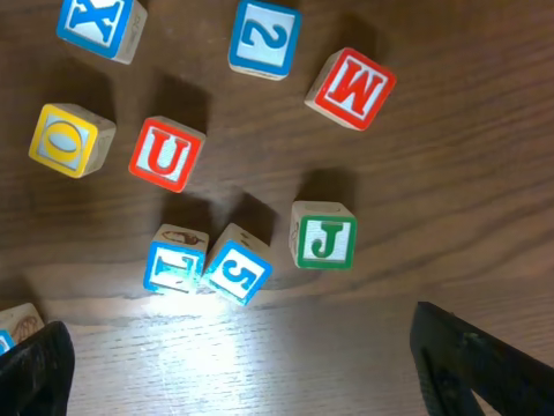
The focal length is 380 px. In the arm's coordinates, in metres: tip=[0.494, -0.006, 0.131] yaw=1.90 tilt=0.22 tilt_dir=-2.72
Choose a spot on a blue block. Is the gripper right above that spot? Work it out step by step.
Blue block: pixel (239, 272)
Spot straight below the gripper: (235, 216)
Gap right in the image: about 0.003 m
Gap up in the image: about -0.024 m
Image right, in the arm's axes = (cos(yaw), sin(yaw)) = (cos(1.90), sin(1.90)) = (-0.323, 0.946)
Image up, in the arm's axes = (-sin(yaw), cos(yaw)) = (-0.946, -0.323)
Move = gap right * image right + gap up * image up = 0.003 * (-0.323, 0.946) + (-0.024) * (-0.946, -0.323) = (0.022, 0.011) m
New position = tip + move = (0.494, -0.006) + (0.022, 0.011) = (0.516, 0.005) m
Distance to move = sqrt(0.022^2 + 0.011^2) = 0.025 m
Lined up (within 0.02 m)? 0.025 >= 0.02, so no
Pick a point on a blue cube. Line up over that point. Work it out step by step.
Blue cube: pixel (100, 24)
Spot straight below the gripper: (235, 216)
Gap right in the image: about -0.063 m
Gap up in the image: about 0.100 m
Image right, in the arm's axes = (cos(yaw), sin(yaw)) = (cos(1.90), sin(1.90)) = (-0.323, 0.946)
Image up, in the arm's axes = (-sin(yaw), cos(yaw)) = (-0.946, -0.323)
Move = gap right * image right + gap up * image up = -0.063 * (-0.323, 0.946) + 0.100 * (-0.946, -0.323) = (-0.074, -0.092) m
New position = tip + move = (0.494, -0.006) + (-0.074, -0.092) = (0.420, -0.098) m
Distance to move = sqrt((-0.074)^2 + (-0.092)^2) = 0.118 m
Lined up already (within 0.02 m)? 0.118 >= 0.02, so no
